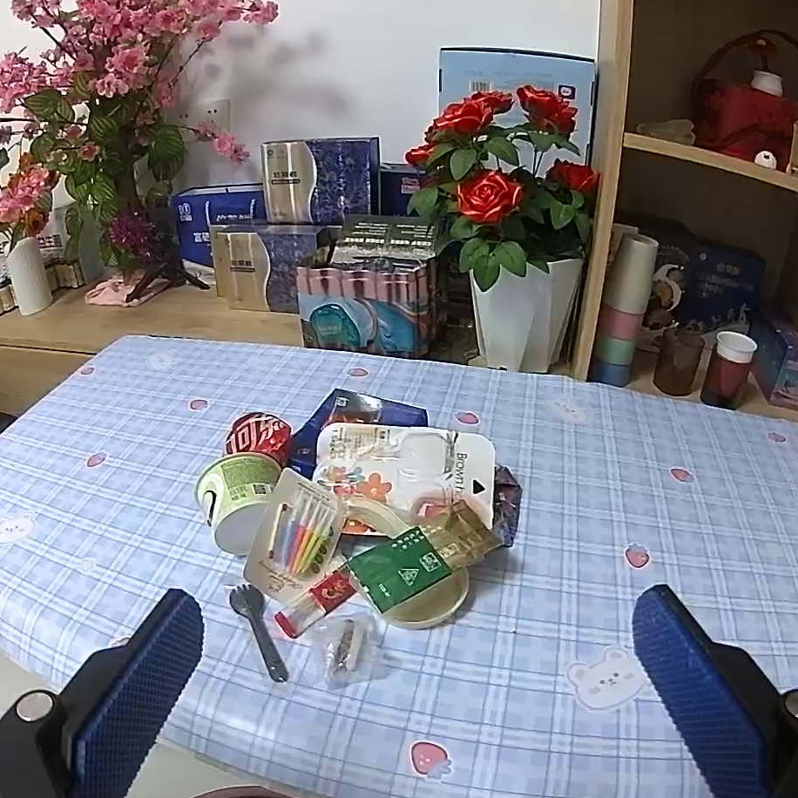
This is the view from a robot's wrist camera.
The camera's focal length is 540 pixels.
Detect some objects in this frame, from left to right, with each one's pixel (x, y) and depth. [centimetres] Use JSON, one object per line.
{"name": "green paper cup", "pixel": [233, 494], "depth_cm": 42.5}
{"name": "clear plastic wrapper", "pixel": [343, 649], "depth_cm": 39.0}
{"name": "green packet", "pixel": [391, 572], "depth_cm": 39.2}
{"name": "red rose plant", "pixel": [485, 192], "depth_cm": 58.7}

